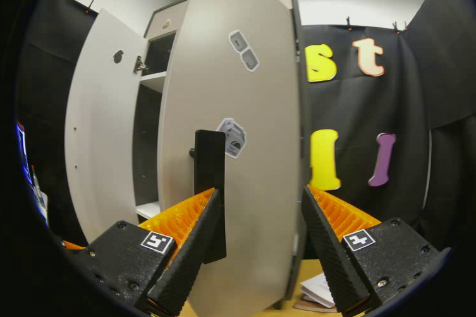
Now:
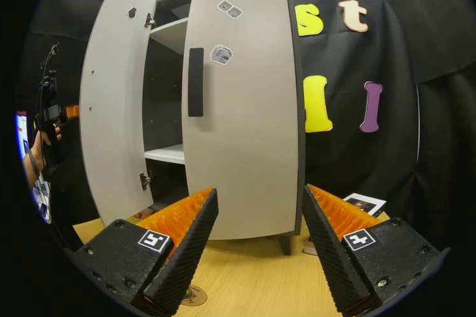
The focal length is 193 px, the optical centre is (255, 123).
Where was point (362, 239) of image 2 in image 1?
on the gripper
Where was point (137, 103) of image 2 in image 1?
[127, 160]
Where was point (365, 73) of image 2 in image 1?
[378, 123]
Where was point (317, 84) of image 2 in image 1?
[327, 139]
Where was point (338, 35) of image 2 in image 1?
[352, 80]
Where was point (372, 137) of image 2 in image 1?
[380, 190]
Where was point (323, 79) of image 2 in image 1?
[333, 134]
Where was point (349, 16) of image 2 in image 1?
[364, 57]
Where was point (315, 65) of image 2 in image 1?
[326, 116]
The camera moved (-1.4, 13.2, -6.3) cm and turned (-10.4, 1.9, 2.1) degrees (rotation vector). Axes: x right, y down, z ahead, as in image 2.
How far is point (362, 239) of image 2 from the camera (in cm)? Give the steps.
In image 1: it moves with the camera, so can't triangulate
Depth by eye ≈ 6.3 cm
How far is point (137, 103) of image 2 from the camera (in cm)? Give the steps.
In image 1: (127, 160)
Lens distortion: too large to triangulate
Depth by eye ≈ 54.5 cm
